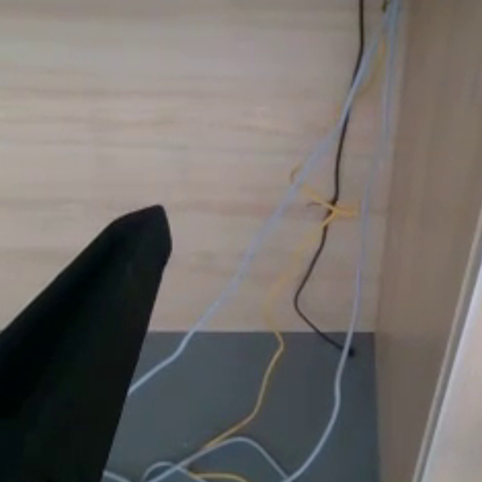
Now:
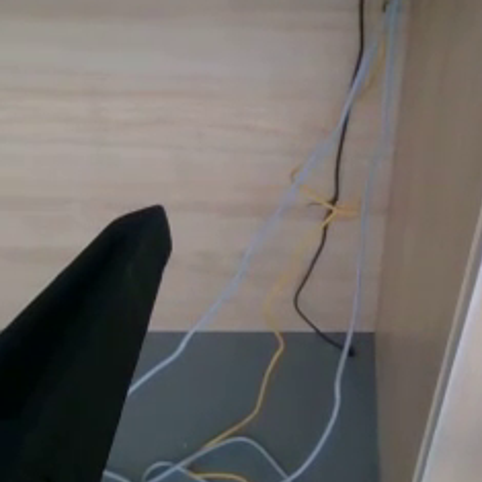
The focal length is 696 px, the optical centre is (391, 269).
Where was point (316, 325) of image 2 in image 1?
[316, 325]
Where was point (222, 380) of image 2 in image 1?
[222, 380]
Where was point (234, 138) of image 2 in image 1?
[234, 138]
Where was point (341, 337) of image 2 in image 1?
[341, 337]
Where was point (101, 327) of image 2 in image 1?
on the gripper
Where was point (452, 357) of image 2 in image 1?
[452, 358]
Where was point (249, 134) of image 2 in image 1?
[249, 134]
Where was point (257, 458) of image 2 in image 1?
[257, 458]
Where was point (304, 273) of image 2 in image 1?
[304, 273]
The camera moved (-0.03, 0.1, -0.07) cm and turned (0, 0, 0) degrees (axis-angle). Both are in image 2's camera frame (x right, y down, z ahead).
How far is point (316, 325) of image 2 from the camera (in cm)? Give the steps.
Match in image 1: (316, 325)
Lens distortion: small
Without the rotation = (316, 325) rotated by (0, 0, 0) degrees = (316, 325)
Shift in x = 316 - 316 = 0 px, too small to triangulate
Estimated depth ~ 124.3 cm
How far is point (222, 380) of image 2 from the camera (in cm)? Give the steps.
Match in image 1: (222, 380)
Lens distortion: small
Without the rotation = (222, 380) rotated by (0, 0, 0) degrees = (222, 380)
Shift in x = 222 - 222 = 0 px, too small to triangulate
Estimated depth ~ 117.4 cm
